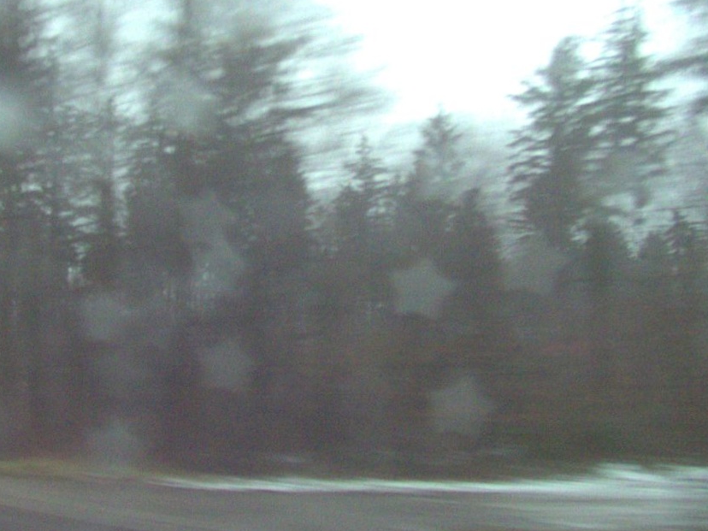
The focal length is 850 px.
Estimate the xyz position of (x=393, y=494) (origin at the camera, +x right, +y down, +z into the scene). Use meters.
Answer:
(0.65, 3.72, 14.44)

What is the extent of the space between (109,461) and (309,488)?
351cm

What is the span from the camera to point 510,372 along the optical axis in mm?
21304

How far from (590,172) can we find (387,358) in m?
8.77

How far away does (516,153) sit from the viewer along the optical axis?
63.6ft

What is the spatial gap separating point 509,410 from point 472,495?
904cm

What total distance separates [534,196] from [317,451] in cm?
658

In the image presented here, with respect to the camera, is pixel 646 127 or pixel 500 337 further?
pixel 500 337

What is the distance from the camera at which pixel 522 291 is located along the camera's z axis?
18870 millimetres

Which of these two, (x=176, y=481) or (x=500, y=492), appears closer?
(x=176, y=481)

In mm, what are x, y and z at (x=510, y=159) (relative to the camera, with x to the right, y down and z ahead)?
(3199, -2131, 19506)

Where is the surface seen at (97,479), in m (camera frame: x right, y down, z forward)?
(-3.94, 3.23, 12.63)

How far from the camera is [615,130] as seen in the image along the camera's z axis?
37.5ft

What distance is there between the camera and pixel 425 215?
20018 mm

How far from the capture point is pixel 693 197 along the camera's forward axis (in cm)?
1020

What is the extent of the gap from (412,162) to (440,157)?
1.18 meters

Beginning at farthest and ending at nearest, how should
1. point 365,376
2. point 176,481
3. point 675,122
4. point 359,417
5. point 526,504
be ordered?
1. point 365,376
2. point 359,417
3. point 526,504
4. point 176,481
5. point 675,122

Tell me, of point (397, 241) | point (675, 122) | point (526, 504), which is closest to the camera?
point (675, 122)

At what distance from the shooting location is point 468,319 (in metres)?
21.4

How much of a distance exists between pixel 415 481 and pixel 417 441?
203cm

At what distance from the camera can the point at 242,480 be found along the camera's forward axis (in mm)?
13915

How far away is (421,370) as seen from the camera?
21076 millimetres
